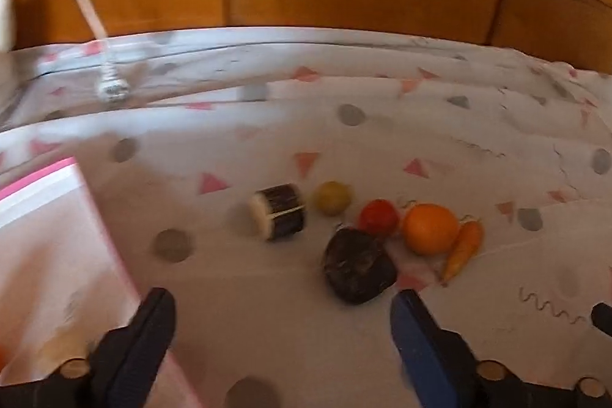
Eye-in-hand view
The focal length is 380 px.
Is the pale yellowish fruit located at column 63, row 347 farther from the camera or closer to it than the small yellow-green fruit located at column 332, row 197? Closer.
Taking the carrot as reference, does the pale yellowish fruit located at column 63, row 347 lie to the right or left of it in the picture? Left.
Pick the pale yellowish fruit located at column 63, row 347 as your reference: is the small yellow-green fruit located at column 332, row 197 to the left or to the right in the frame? Right.
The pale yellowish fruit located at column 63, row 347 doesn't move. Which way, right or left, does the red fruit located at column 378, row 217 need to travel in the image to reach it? Left.
